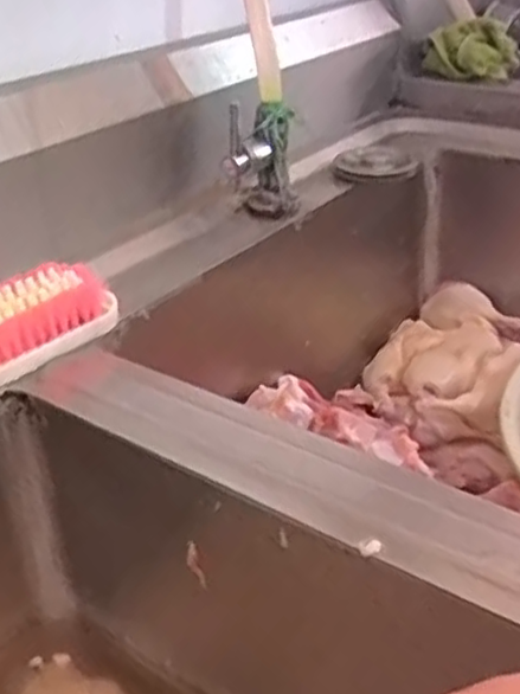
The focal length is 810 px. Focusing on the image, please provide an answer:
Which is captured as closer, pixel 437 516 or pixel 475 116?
pixel 437 516

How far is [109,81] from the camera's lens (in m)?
0.614

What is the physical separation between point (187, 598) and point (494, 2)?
0.953 metres

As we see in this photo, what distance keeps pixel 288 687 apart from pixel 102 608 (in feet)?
0.497

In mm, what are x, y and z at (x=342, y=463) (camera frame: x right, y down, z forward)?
(43, 61, 424)

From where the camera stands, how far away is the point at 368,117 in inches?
37.21

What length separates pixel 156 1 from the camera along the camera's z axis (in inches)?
27.06

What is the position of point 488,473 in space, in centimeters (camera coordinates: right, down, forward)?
(22.1, 12.1, 78.0)

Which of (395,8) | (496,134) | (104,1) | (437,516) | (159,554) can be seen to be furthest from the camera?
(395,8)

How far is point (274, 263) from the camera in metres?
0.742

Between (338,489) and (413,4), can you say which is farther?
(413,4)

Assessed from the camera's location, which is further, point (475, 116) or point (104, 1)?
point (475, 116)

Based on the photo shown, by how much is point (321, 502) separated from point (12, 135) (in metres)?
0.347

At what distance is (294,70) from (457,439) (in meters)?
0.416

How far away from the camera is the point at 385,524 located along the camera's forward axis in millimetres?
384

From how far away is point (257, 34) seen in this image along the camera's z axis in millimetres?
666

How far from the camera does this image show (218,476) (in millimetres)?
422

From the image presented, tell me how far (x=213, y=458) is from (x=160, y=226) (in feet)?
0.997

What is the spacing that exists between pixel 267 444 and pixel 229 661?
151 millimetres

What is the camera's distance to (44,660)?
56.9 cm

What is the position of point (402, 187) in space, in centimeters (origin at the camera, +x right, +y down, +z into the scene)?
(14.4, -16.1, 81.2)

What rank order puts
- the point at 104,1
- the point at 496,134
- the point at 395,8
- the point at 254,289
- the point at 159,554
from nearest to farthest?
the point at 159,554 < the point at 104,1 < the point at 254,289 < the point at 496,134 < the point at 395,8

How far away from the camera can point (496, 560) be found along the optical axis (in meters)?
0.356
